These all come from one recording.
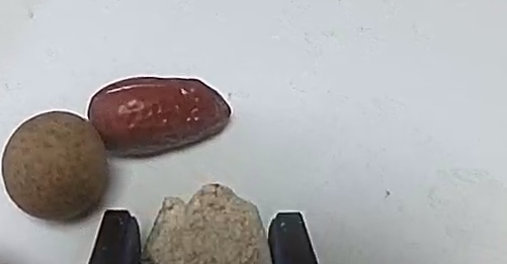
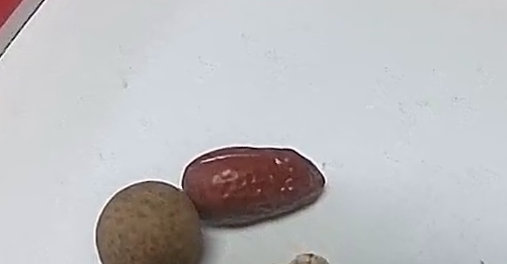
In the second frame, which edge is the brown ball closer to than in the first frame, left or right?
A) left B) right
B) right
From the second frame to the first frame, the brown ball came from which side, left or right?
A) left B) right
B) right
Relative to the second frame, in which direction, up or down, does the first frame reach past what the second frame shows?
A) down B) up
A) down
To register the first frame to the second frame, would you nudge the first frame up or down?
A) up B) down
B) down
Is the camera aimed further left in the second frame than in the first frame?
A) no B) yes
B) yes
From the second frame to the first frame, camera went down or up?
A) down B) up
A) down
